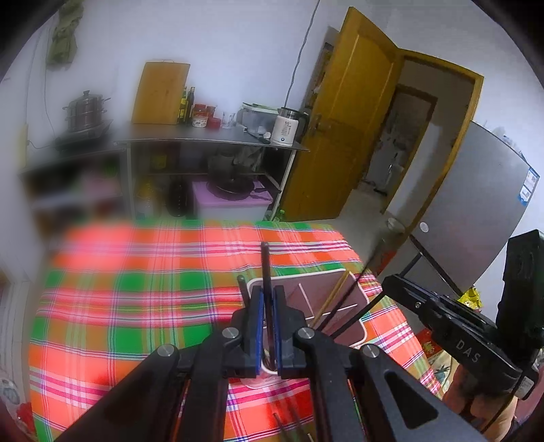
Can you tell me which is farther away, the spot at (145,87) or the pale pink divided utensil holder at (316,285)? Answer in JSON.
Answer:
{"value": "spot at (145,87)"}
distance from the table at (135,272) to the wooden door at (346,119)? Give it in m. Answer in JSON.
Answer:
{"value_m": 1.7}
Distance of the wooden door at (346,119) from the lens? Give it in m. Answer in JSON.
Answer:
{"value_m": 1.4}
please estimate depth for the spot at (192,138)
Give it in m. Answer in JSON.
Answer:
{"value_m": 0.9}
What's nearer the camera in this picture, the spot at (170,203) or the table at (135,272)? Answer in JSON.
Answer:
{"value": "table at (135,272)"}
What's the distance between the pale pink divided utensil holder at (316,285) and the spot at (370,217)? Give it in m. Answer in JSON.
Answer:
{"value_m": 2.7}
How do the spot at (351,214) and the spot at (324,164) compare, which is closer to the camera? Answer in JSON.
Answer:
{"value": "spot at (324,164)"}
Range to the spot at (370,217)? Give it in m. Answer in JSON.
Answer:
{"value_m": 2.6}
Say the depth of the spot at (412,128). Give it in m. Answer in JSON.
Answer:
{"value_m": 2.5}
